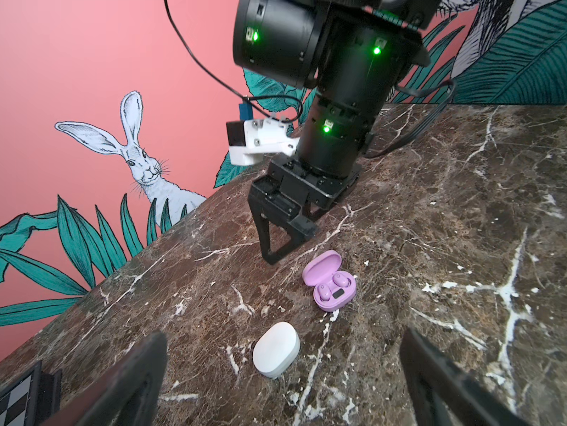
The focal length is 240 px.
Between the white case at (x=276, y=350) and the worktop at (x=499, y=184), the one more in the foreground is the white case.
